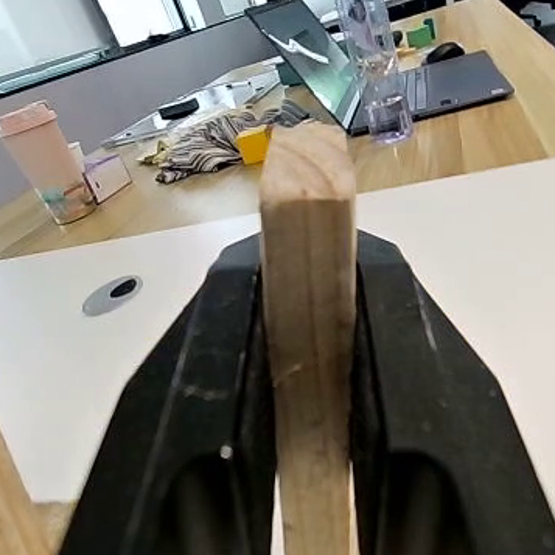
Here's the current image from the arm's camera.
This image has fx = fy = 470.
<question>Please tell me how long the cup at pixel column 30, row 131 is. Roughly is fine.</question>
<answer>179 millimetres</answer>
